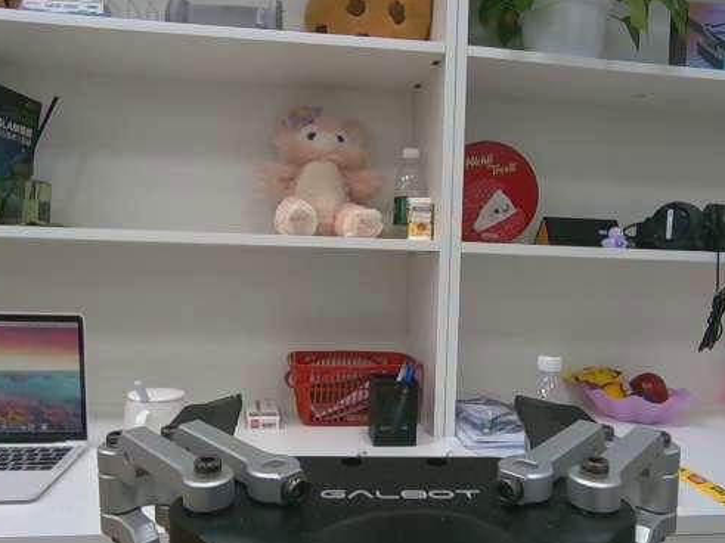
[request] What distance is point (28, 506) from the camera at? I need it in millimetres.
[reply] The camera is 676 mm from point (28, 506).
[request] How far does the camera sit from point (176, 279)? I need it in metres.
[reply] Point (176, 279) sits about 1.179 m away.
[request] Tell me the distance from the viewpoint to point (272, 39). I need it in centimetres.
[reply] Point (272, 39) sits about 96.4 cm away.
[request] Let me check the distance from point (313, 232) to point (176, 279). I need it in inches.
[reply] Roughly 13.6 in in a straight line.
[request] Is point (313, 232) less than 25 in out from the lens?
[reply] No.
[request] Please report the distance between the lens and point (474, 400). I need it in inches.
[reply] The camera is 43.3 in from point (474, 400).
